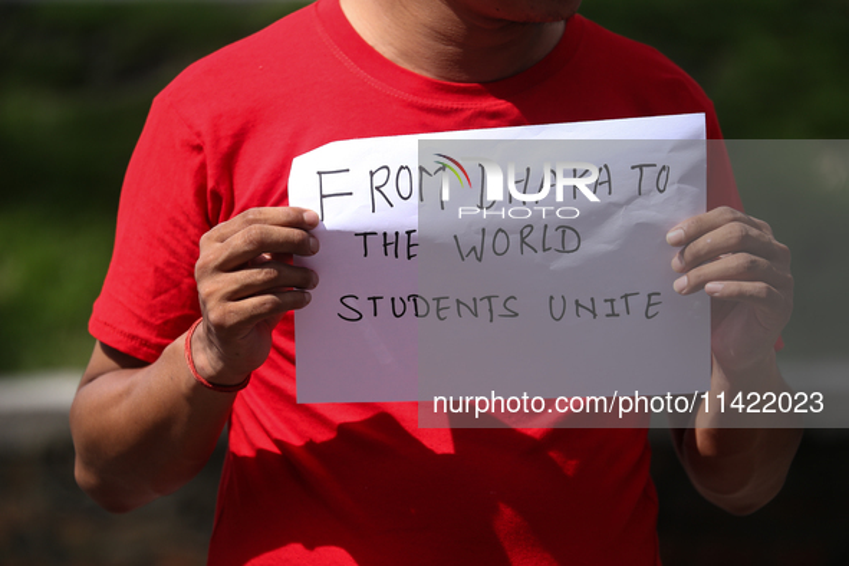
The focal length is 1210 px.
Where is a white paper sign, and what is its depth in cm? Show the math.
Pixel: (502, 265)
Endpoints: (321, 282), (671, 250)
Size in the image = sqrt((671 - 321)**2 + (282 - 250)**2) = 351 px
Actual size ~ 25.6 cm
Distance = focal length * actual size / size in the image = 1210 * 25.6 / 351 = 88.3 cm
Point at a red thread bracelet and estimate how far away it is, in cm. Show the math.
Pixel: (200, 377)
Endpoints: (186, 335), (232, 392)
Size in the image = sqrt((232 - 186)**2 + (392 - 335)**2) = 73 px
Actual size ~ 5.2 cm
Distance = focal length * actual size / size in the image = 1210 * 5.2 / 73 = 86.2 cm
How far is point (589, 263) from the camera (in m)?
0.885
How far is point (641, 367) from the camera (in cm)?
89.9
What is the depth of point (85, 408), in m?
0.946
